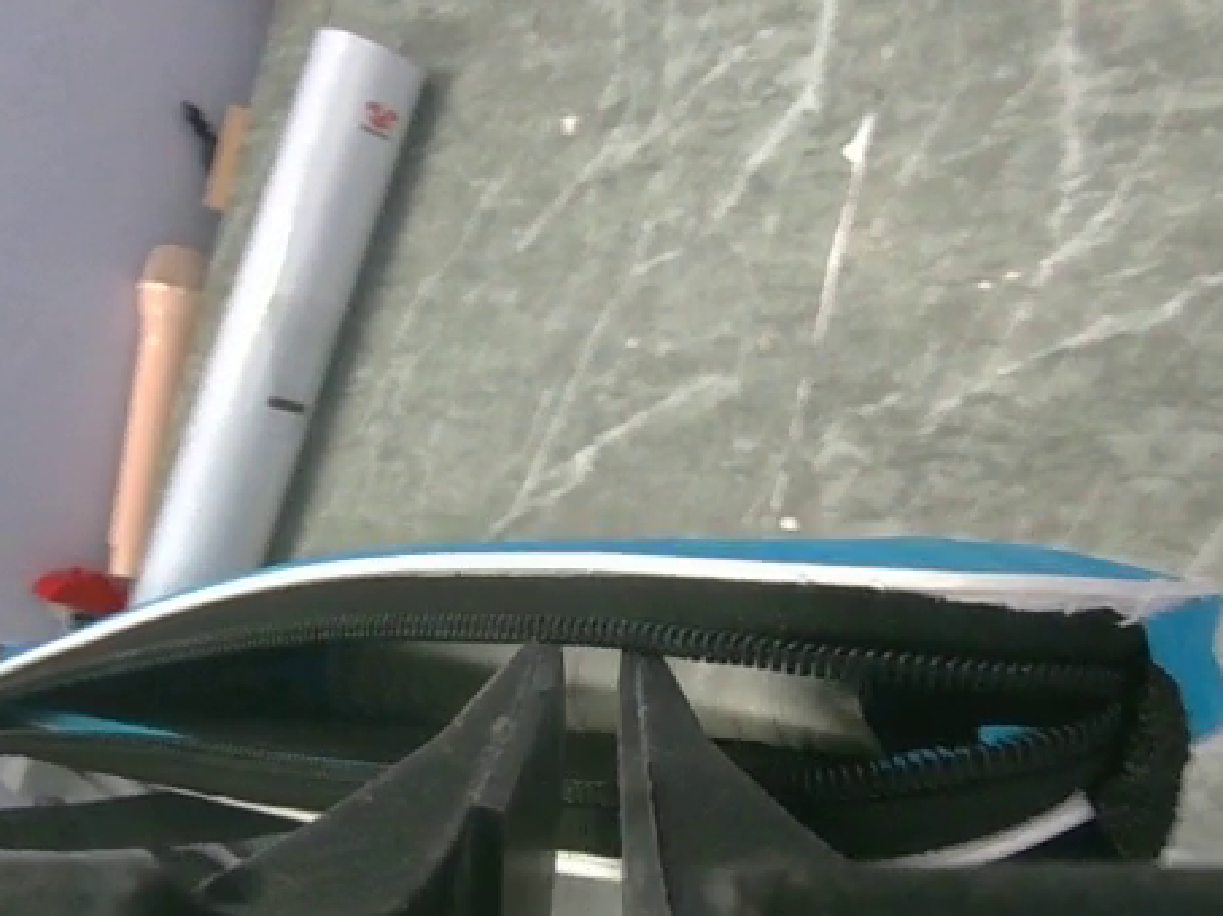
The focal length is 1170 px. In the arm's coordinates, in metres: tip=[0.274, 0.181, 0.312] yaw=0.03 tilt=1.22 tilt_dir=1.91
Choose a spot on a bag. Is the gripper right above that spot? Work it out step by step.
Bag: pixel (965, 691)
Going straight down, the gripper lands at: (1219, 748)
Offset right in the image ~ 0.038 m (as if seen from straight overhead; perspective puts the point's pixel left of the landing spot)
Offset up in the image ~ -0.003 m
Image right, in the arm's axes = (cos(yaw), sin(yaw)) = (cos(0.03), sin(0.03)) = (1.000, 0.030)
Image up, in the arm's axes = (-sin(yaw), cos(yaw)) = (-0.030, 1.000)
Move = offset right * image right + offset up * image up = 0.038 * (1.000, 0.030) + (-0.003) * (-0.030, 1.000) = (0.038, -0.002) m
Target = tip + move = (0.274, 0.181) + (0.038, -0.002) = (0.312, 0.179) m
Length of the move = sqrt(0.038**2 + (-0.002)**2) = 0.038 m
Lined up (within 0.02 m)? 0.038 >= 0.02, so no
